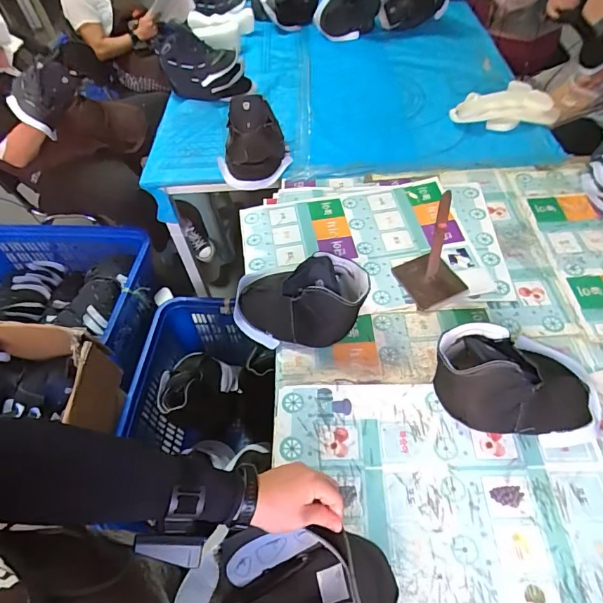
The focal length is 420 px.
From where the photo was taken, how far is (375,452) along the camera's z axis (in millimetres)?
721

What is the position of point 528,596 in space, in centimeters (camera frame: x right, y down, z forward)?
(31.4, 40.9, 58.8)

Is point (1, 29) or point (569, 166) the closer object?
point (569, 166)

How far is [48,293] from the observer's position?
1.74 metres

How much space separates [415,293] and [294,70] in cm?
113.4

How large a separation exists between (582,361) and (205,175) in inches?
40.45

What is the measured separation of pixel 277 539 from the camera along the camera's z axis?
0.57 metres

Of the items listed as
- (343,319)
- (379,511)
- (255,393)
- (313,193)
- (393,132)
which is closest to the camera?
(379,511)

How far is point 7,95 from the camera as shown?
4.328ft

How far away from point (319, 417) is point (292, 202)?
58.2 centimetres

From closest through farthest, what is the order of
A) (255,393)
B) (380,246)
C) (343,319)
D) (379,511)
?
(379,511), (343,319), (380,246), (255,393)

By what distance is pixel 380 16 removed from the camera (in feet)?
5.82

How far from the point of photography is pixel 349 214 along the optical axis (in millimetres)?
1089

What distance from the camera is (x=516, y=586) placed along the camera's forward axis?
0.60 m

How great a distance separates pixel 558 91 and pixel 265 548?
192.2cm

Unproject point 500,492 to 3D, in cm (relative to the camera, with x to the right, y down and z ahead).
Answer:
(31.5, 30.2, 67.2)

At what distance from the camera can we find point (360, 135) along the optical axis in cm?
133.5

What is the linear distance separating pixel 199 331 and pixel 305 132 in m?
0.78

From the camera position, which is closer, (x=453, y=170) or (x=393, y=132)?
(x=453, y=170)

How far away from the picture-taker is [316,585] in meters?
0.58

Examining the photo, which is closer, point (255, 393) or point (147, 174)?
point (147, 174)

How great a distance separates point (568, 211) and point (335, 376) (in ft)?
2.49

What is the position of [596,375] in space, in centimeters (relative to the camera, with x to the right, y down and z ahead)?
(54.9, 13.8, 78.9)
